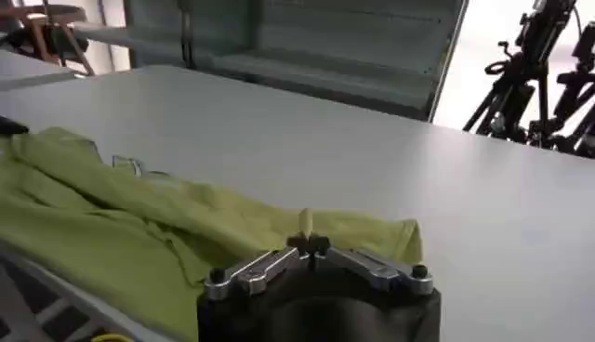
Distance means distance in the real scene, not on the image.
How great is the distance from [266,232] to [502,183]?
1.159 feet

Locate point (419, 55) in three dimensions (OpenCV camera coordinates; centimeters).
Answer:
(49.4, -50.7, 127.7)

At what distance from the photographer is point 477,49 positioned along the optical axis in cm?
122.9

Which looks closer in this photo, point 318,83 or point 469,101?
point 318,83

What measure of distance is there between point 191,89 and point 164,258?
1.728 feet

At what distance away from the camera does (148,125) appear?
1.674 ft

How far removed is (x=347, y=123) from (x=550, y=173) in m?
0.332

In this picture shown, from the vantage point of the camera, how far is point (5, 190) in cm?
32.6

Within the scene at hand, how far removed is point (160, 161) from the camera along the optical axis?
41.1 centimetres

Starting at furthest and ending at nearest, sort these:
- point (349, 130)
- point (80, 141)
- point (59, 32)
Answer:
point (59, 32)
point (349, 130)
point (80, 141)

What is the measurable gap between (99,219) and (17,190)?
0.128m

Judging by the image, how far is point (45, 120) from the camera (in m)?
0.499

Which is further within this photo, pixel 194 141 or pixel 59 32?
pixel 59 32

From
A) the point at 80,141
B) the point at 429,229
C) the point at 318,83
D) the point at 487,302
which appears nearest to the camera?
the point at 487,302

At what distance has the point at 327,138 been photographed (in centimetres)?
51.6

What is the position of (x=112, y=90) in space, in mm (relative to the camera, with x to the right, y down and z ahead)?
(-408, -186, 658)

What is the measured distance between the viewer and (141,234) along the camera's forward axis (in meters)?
0.277

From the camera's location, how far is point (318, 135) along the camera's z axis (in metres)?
0.525

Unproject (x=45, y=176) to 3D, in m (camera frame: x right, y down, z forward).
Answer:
(-0.283, -0.001, 0.336)

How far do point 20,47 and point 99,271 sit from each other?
2.749 meters

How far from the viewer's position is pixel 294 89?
60.50 inches

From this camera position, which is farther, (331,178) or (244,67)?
(244,67)

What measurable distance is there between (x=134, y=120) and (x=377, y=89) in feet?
2.617
